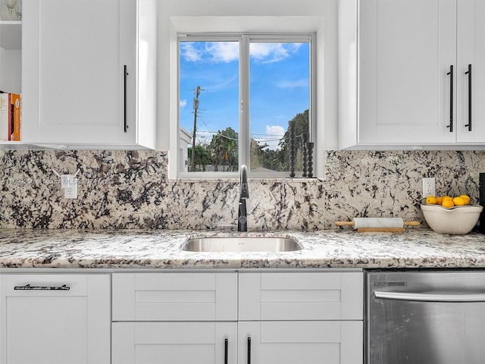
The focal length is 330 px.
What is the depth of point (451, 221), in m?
1.79
